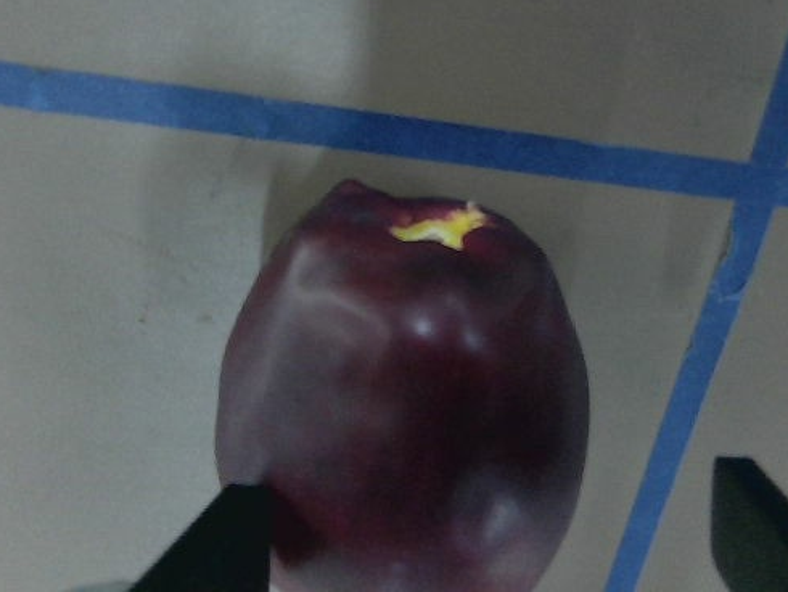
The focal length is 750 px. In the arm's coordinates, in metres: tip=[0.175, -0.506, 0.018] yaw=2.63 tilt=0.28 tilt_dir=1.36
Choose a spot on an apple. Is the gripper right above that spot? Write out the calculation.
Apple: pixel (406, 391)
Spot straight below the gripper: (480, 476)
Error right in the image ≈ -0.016 m
Error up in the image ≈ 0.036 m
Image right, in the arm's axes = (cos(yaw), sin(yaw)) = (cos(2.63), sin(2.63)) = (-0.872, 0.490)
Image up, in the arm's axes = (-sin(yaw), cos(yaw)) = (-0.490, -0.872)
Move = error right × image right + error up × image up = -0.016 × (-0.872, 0.490) + 0.036 × (-0.490, -0.872) = (-0.004, -0.039) m
Target = tip + move = (0.175, -0.506) + (-0.004, -0.039) = (0.171, -0.545) m
Distance to move = √((-0.004)² + (-0.039)²) = 0.039 m
Lined up (within 0.02 m)? 0.039 ≥ 0.02, so no
